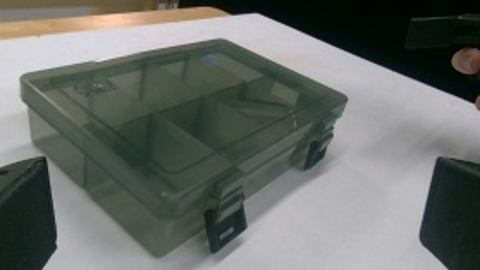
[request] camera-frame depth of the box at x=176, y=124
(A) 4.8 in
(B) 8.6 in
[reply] B
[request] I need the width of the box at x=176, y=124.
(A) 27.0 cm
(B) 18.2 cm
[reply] B
